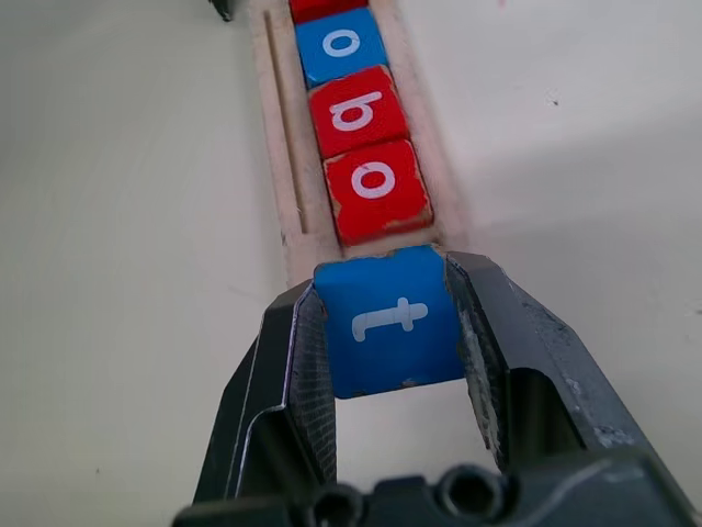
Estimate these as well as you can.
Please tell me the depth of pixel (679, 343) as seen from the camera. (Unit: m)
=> 0.129 m
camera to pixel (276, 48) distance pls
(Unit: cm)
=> 16.4 cm
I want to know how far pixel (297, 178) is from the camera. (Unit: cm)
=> 14.6 cm
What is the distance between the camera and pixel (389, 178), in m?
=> 0.133 m
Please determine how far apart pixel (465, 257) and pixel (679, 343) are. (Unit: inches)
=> 3.5 in
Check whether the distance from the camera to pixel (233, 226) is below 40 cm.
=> yes
